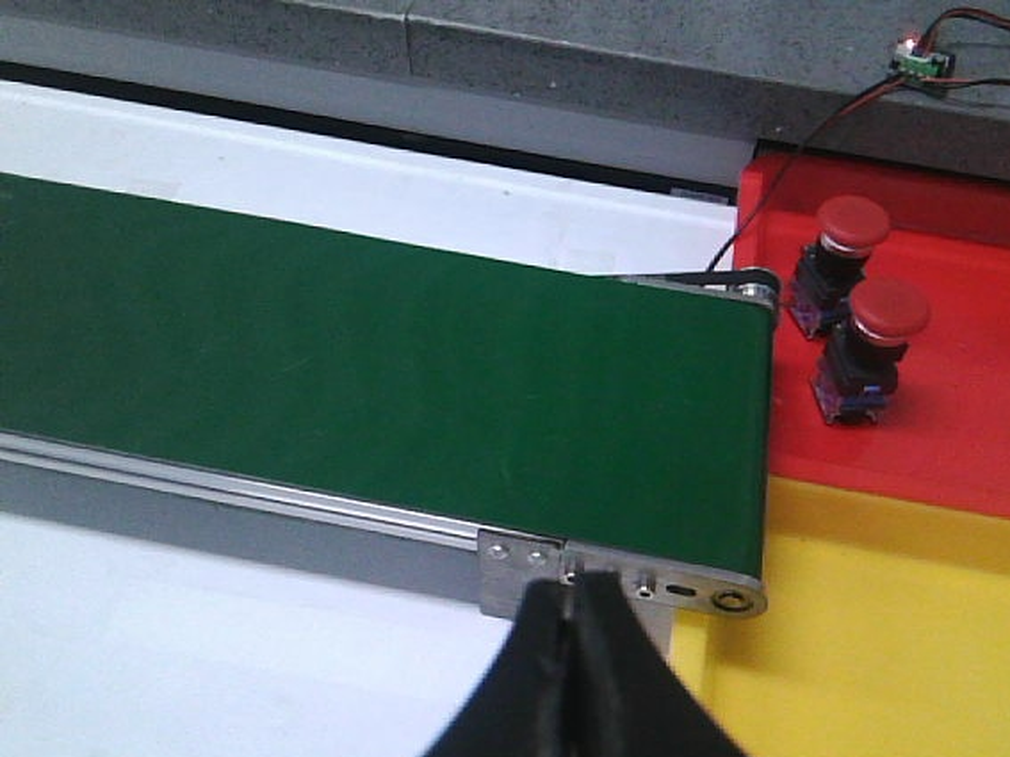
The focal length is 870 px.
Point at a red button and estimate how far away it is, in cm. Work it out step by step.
Pixel: (852, 221)
Endpoints: (818, 222), (889, 222)
Size in pixels = 889 − 818 = 71 px
Real size ≈ 3.6 cm
Depth = focal length × real size / size in pixels = 870 × 3.6 / 71 = 44.1 cm
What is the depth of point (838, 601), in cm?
40.5
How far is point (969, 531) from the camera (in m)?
0.407
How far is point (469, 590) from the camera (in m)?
0.400
